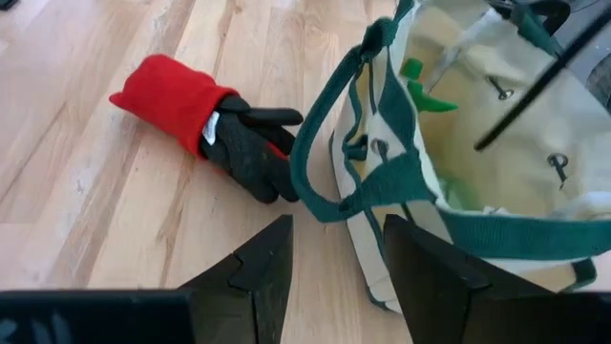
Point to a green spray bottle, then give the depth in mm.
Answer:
(426, 101), 242 mm

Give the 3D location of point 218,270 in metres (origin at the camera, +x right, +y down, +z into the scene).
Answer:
(-0.019, 0.021, 0.066)

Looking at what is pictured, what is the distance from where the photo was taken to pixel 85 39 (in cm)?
31.6

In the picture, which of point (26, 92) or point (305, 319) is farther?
point (26, 92)

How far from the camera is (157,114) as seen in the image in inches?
9.64

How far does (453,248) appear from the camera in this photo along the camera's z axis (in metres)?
0.077

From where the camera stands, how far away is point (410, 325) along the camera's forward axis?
0.278 feet

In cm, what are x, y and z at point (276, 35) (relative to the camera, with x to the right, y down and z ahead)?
(-3.7, -17.4, 38.9)

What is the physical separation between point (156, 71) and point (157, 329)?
247 millimetres

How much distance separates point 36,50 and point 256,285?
371 mm

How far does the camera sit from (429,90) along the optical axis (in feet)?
0.880

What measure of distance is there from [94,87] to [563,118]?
1.229 ft

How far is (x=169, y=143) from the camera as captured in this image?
0.895 ft

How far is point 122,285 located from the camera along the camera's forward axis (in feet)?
0.681

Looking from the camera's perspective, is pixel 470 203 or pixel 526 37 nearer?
pixel 526 37

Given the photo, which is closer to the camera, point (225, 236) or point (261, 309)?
point (261, 309)

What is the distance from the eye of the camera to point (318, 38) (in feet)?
1.328

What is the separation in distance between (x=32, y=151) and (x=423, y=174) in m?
0.288
